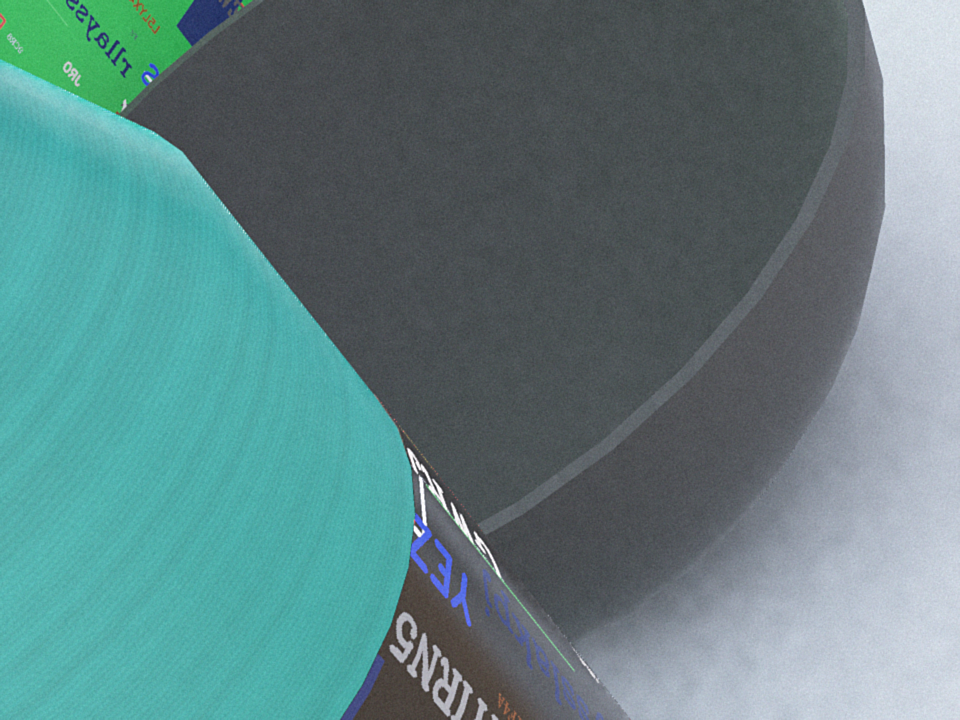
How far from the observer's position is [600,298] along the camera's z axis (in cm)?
48.0

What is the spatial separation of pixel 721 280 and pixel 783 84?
4.0cm

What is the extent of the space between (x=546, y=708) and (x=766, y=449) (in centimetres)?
13.7

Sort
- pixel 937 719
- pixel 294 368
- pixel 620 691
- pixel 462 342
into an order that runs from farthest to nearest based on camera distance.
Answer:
pixel 462 342, pixel 620 691, pixel 937 719, pixel 294 368

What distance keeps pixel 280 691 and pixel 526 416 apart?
25.8 cm

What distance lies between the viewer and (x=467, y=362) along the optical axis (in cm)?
48.8

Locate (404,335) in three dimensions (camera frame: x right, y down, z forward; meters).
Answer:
(-0.016, -0.005, 0.497)

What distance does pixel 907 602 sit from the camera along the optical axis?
1.293ft

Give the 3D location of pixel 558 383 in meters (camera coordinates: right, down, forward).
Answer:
(0.015, 0.005, 0.469)

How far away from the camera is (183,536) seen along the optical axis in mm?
201

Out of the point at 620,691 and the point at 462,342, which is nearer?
the point at 620,691

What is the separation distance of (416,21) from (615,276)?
0.222 ft

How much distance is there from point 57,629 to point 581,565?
0.173m

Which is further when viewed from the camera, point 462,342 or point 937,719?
point 462,342

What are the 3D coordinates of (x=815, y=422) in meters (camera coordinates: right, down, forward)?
(0.060, 0.011, 0.433)

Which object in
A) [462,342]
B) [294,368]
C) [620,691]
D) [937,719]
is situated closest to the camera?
[294,368]

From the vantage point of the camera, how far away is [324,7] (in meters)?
0.492

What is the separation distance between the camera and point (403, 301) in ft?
1.636

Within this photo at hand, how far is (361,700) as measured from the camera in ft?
0.717

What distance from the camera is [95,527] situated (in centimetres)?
19.5

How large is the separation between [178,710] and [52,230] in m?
0.042

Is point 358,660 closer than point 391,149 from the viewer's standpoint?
Yes

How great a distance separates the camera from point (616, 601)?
379mm
